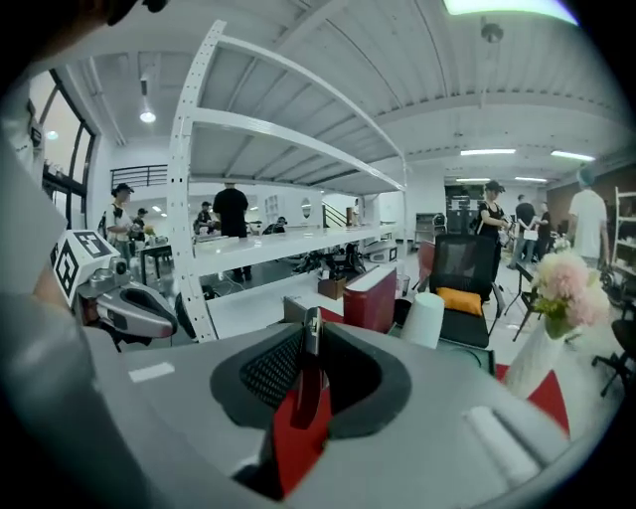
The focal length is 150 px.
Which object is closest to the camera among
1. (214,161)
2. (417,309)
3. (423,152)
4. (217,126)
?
(417,309)

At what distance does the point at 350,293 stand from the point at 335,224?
5150 mm

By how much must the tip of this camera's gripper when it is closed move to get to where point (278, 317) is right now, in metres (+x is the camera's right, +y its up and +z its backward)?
(-0.168, -0.280, -0.572)

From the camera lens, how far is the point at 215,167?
681mm

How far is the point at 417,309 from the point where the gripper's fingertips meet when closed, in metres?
0.226

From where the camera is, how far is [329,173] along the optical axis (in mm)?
1034

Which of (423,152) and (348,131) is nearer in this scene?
(348,131)

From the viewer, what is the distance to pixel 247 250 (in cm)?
42.5

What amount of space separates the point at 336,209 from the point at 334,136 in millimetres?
4195

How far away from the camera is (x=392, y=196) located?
4.601m

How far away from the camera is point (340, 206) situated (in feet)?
17.189

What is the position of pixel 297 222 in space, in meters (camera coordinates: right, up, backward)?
(-0.529, 0.804, -4.486)

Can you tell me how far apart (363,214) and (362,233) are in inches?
49.83

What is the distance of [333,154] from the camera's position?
0.649m

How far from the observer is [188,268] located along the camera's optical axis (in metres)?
0.314

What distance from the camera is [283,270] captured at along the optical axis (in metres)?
2.832

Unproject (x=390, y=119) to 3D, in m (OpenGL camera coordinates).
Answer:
(1.216, 2.095, -1.845)

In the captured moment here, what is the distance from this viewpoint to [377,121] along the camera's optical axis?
2005 mm

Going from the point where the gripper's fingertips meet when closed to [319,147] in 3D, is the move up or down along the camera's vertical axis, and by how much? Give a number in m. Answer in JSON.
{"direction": "up", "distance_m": 0.494}

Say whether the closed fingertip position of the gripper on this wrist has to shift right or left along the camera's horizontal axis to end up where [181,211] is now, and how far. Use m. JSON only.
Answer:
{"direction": "left", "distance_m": 0.322}

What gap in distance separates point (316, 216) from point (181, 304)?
3660 mm

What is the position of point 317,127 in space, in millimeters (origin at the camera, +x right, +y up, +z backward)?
(20, 970, -1016)

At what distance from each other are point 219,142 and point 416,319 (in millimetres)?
804

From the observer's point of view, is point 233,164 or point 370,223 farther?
point 370,223

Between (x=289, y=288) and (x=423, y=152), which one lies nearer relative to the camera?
(x=289, y=288)

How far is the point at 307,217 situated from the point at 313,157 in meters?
3.604

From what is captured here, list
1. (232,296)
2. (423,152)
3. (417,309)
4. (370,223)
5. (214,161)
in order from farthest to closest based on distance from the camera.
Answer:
(423,152) > (370,223) > (232,296) > (214,161) > (417,309)
